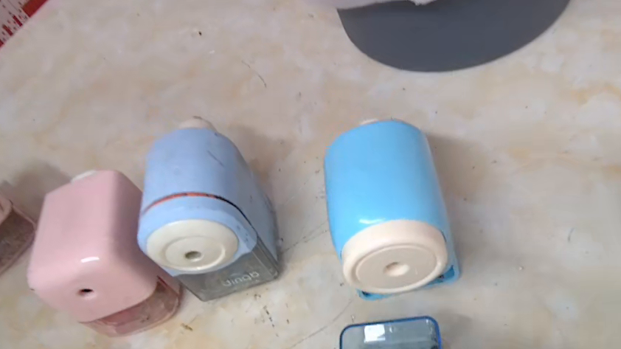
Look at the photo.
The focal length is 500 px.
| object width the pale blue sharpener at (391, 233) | 54 millimeters |
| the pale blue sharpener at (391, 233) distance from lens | 219 millimeters |
